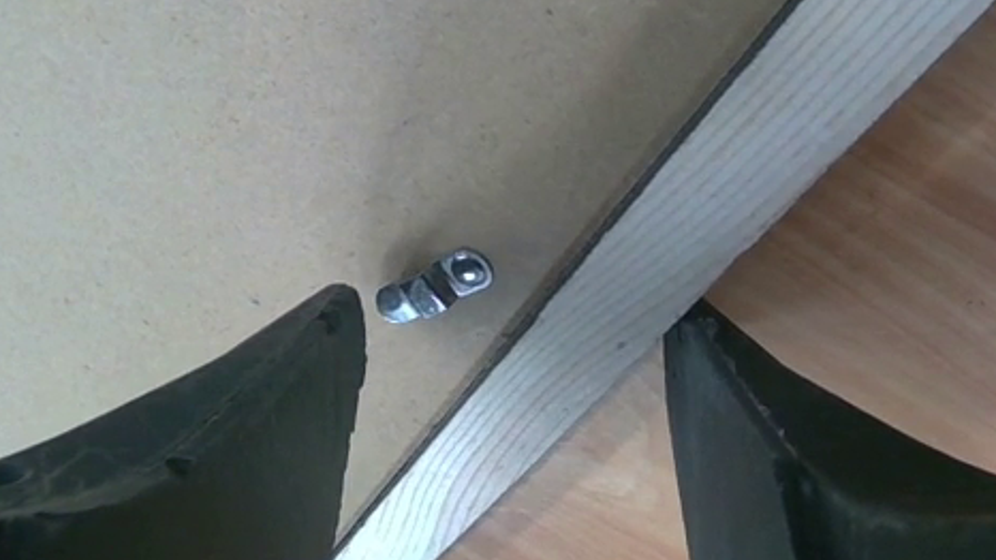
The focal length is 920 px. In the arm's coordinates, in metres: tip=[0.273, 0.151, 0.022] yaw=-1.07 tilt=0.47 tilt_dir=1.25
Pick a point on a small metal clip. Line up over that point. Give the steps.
Small metal clip: at (409, 300)
Spot straight below the gripper: (527, 283)
Error right in the image ≈ -0.022 m
Error up in the image ≈ -0.006 m
Image right, in the arm's axes = (cos(yaw), sin(yaw)) = (cos(-1.07), sin(-1.07)) = (0.480, -0.877)
Image up, in the arm's axes = (-sin(yaw), cos(yaw)) = (0.877, 0.480)
Move = error right × image right + error up × image up = -0.022 × (0.480, -0.877) + (-0.006) × (0.877, 0.480) = (-0.016, 0.016) m
New position = tip + move = (0.273, 0.151) + (-0.016, 0.016) = (0.257, 0.167) m
Length of the move = √((-0.016)² + 0.016²) = 0.023 m
Already lined up (within 0.02 m)? 0.023 ≥ 0.02, so no
